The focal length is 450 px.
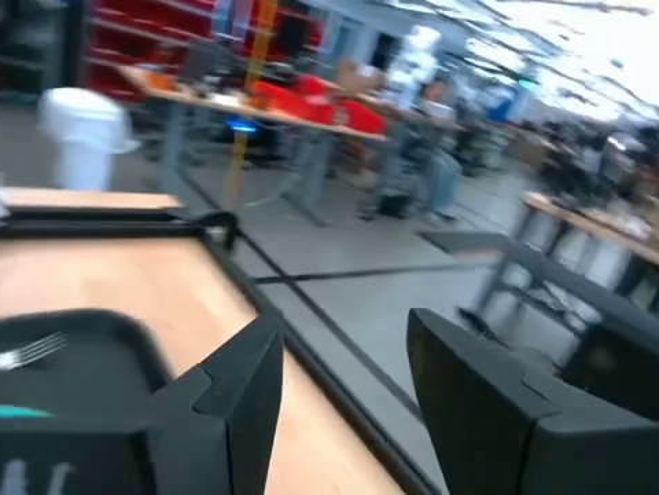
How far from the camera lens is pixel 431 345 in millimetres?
91

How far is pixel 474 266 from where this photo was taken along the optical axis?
356.0cm

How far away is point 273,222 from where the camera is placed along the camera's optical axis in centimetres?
309.2

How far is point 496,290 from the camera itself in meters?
2.73

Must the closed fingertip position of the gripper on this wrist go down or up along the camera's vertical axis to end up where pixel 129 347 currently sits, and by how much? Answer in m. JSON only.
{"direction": "down", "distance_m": 0.088}

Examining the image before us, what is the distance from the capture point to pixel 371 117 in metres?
3.08

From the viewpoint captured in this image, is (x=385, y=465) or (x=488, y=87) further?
(x=488, y=87)

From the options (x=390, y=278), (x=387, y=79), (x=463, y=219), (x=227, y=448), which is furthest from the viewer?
(x=463, y=219)

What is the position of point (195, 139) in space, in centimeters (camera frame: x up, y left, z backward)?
(91.1, 113.6, -369.8)

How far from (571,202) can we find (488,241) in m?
1.95

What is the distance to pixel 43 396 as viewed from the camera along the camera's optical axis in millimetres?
376

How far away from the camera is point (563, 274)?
2376mm

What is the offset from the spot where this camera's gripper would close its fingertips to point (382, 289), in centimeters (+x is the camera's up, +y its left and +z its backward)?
(-23.1, -30.7, -258.8)

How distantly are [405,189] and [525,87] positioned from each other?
224.1cm

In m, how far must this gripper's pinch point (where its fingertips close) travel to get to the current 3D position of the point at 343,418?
0.40

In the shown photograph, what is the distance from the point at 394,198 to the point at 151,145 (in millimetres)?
2081

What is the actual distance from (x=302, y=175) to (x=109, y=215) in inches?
111.94

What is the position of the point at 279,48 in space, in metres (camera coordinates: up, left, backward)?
(1.709, 0.438, -3.812)

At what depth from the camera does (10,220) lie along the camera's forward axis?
573mm

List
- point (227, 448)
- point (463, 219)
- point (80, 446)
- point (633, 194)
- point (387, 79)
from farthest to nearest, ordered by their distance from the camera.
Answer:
point (463, 219) > point (387, 79) > point (633, 194) > point (227, 448) > point (80, 446)

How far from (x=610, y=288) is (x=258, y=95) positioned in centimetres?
220.5

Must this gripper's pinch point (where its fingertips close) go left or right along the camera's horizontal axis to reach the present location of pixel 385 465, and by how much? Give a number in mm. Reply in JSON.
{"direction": "right", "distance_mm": 50}

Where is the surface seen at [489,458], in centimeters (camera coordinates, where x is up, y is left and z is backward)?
(-3.3, -2.5, -7.0)

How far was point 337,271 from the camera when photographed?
8.888 feet

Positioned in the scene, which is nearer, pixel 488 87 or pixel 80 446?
pixel 80 446

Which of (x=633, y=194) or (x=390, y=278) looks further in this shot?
(x=390, y=278)

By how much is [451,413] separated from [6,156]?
3.35 metres
